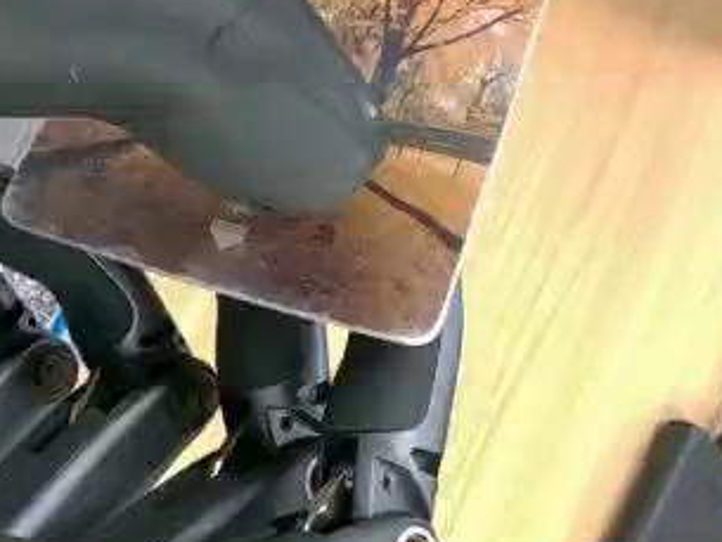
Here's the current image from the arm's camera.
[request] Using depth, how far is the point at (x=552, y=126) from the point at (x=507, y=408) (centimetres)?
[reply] 9.3
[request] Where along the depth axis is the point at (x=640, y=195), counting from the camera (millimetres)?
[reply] 361
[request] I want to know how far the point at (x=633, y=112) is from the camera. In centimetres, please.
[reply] 35.9
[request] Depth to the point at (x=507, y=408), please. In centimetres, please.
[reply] 32.9
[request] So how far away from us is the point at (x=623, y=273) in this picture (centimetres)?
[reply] 35.8
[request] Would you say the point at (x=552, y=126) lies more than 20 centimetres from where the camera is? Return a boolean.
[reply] true
